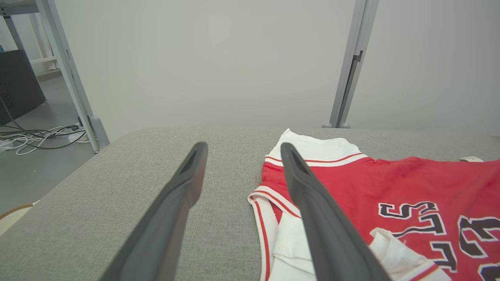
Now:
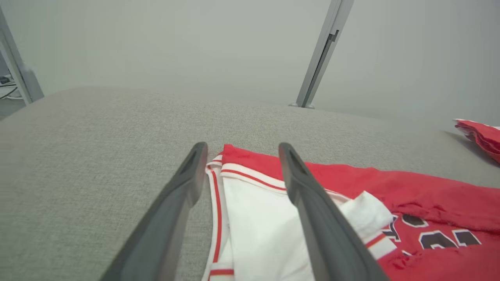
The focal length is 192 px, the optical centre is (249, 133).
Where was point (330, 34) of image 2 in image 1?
[355, 55]
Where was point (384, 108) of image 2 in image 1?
[427, 119]
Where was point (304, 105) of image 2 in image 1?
[338, 125]
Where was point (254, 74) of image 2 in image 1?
[284, 102]
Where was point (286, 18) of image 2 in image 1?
[310, 48]
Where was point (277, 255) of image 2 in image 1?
hidden
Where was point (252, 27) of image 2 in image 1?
[279, 61]
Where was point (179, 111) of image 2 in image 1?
[225, 142]
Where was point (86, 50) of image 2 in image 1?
[143, 98]
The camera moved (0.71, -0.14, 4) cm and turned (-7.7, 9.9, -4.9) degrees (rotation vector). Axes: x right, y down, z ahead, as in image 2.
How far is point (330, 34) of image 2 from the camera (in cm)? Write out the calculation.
Match in image 1: (355, 55)
Lens distortion: small
Corrected for the turn = (355, 55) rotated by (7.7, -9.9, 4.9) degrees = (327, 39)
Shift in y = 39 − 34 = 5 px, too small to triangulate
Estimated depth ≈ 60.9 cm
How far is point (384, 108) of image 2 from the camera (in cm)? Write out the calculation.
Match in image 1: (427, 119)
Lens distortion: too large to triangulate
Estimated depth ≈ 76.7 cm
